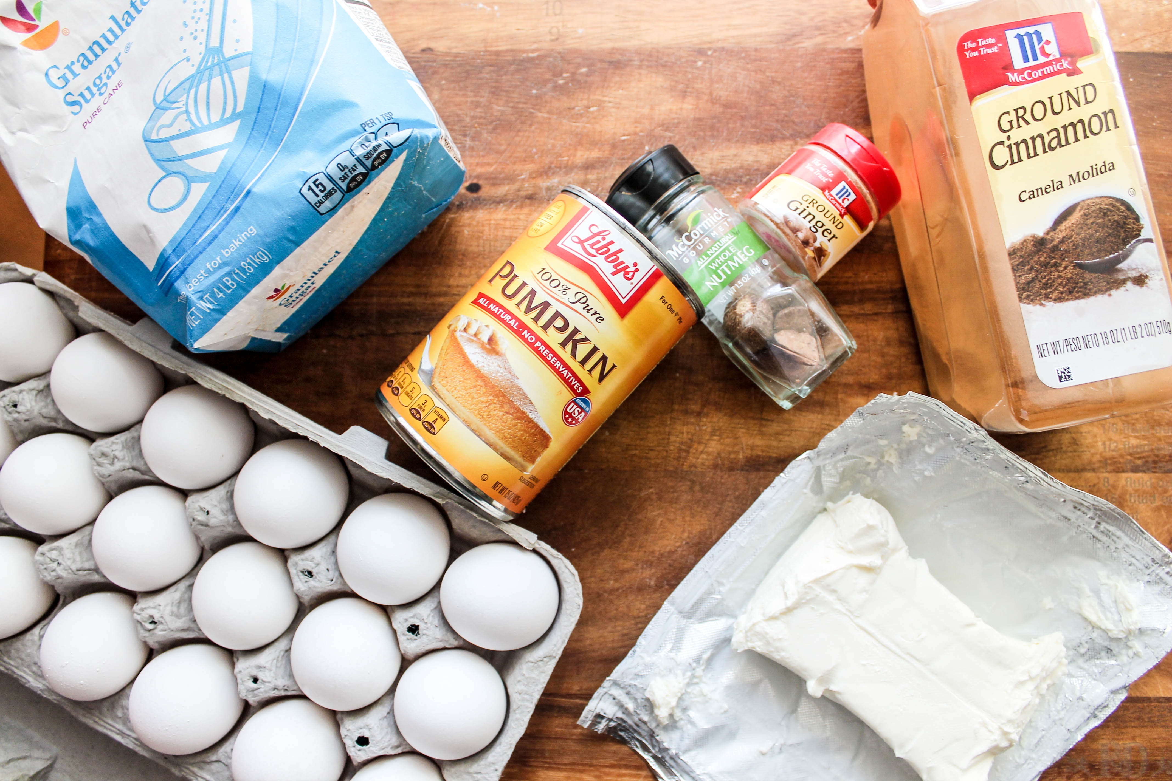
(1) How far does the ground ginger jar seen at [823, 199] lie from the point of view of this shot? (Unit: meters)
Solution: Around 0.313 metres.
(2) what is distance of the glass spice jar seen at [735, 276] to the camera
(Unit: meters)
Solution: 0.313 metres from the camera.
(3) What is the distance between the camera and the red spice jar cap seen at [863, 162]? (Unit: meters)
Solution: 0.314 metres, roughly.
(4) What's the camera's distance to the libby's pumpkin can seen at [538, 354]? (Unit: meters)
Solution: Close to 0.277 metres.
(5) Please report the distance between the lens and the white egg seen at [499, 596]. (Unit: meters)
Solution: Roughly 0.287 metres from the viewpoint.
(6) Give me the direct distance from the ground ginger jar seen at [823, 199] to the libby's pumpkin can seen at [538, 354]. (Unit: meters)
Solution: That's roughly 0.131 metres.
